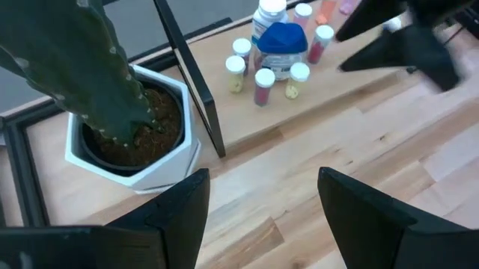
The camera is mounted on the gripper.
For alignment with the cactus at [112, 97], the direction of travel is left.
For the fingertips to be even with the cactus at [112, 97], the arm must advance 3 in.
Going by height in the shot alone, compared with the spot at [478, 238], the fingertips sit higher.
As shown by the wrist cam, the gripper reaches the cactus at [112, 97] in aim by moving up.
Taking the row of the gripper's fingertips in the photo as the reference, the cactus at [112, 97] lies above it.
